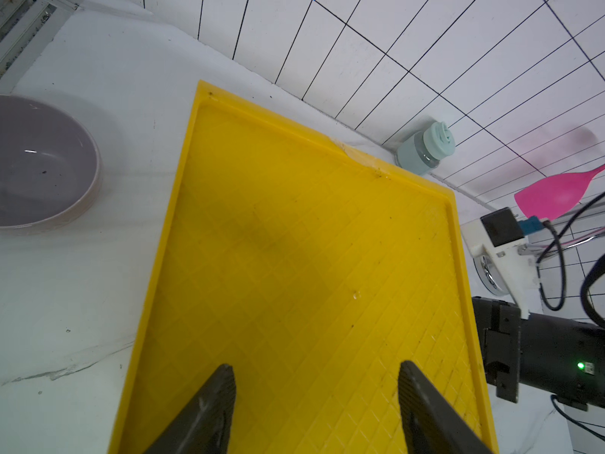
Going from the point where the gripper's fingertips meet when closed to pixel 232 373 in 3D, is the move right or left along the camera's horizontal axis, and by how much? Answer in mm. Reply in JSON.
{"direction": "left", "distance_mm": 29}

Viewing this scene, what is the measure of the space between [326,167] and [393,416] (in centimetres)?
13.2

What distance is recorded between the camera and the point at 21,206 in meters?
0.250

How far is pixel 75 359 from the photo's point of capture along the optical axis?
0.798 ft

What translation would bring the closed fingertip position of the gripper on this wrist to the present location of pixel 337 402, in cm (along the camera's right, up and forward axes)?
(1.3, -2.6, 2.4)

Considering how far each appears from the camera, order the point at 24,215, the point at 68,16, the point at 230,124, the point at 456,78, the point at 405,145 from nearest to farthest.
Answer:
1. the point at 230,124
2. the point at 24,215
3. the point at 68,16
4. the point at 456,78
5. the point at 405,145

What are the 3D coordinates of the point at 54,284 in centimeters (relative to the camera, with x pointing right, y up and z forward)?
(-23.7, -5.2, 25.1)

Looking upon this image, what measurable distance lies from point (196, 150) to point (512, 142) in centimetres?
65.2

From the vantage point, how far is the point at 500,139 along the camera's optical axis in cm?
52.0

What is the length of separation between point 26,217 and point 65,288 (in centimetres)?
7.0

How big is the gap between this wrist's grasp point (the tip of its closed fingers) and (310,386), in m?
0.026

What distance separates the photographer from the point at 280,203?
0.134m

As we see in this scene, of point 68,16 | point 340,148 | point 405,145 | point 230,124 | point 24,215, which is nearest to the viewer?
point 230,124

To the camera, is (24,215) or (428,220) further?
(24,215)

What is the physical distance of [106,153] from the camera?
302 millimetres

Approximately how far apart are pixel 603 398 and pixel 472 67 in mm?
432

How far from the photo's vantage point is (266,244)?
0.125 m

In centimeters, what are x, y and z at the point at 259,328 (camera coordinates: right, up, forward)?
(-1.8, -4.2, 11.2)

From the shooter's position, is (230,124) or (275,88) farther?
(275,88)

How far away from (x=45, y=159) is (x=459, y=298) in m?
0.399

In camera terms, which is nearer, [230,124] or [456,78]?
[230,124]

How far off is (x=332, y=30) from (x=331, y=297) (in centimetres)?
40.4

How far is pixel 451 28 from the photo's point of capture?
0.362m

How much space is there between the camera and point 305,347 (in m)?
0.120

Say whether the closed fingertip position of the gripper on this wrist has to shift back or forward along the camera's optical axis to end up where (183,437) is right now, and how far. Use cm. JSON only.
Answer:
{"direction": "back", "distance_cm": 3.1}

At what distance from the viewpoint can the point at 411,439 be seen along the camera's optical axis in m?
0.080

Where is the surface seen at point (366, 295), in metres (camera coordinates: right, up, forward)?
(0.037, -0.037, 0.144)
